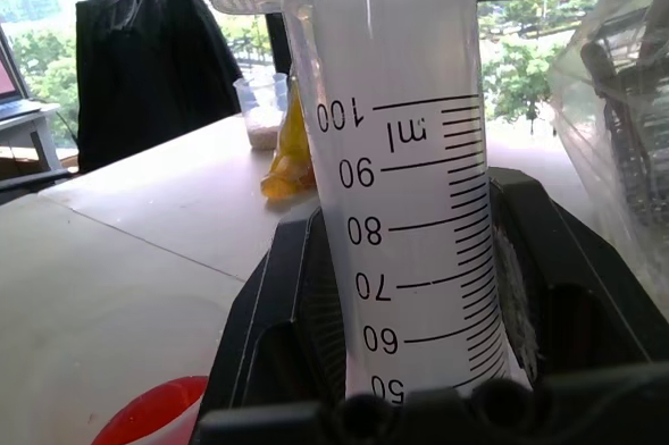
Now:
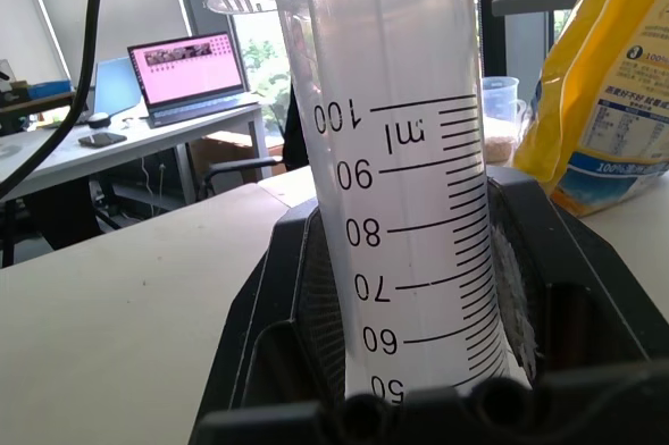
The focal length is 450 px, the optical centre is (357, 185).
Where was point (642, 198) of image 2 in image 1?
hidden
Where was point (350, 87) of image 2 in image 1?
moved
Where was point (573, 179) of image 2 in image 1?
hidden
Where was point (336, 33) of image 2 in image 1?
moved
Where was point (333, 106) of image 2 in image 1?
moved
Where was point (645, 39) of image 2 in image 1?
hidden
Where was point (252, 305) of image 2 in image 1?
on the gripper
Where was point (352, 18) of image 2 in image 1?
moved
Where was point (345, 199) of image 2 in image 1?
moved
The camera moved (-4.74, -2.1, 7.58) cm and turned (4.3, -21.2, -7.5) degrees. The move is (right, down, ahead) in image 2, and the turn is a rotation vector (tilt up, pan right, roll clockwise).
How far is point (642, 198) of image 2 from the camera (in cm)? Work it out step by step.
In image 1: hidden, so can't triangulate
Estimated depth ≈ 43.0 cm
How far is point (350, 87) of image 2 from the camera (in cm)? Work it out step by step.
In image 1: it moved, so can't triangulate
Estimated depth ≈ 7.4 cm
